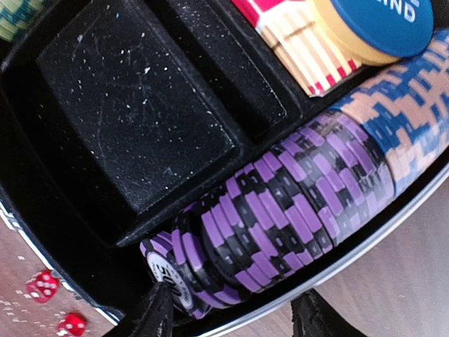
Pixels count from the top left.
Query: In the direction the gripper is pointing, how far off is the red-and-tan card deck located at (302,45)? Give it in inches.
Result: That'd be 0.5 in.
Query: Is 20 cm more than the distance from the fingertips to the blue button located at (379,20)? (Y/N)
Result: Y
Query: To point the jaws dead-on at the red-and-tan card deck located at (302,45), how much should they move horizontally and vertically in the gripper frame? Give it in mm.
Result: It's 21 mm to the right and 95 mm up.
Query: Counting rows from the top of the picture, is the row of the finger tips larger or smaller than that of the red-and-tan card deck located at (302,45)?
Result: The row number is larger for the finger tips.
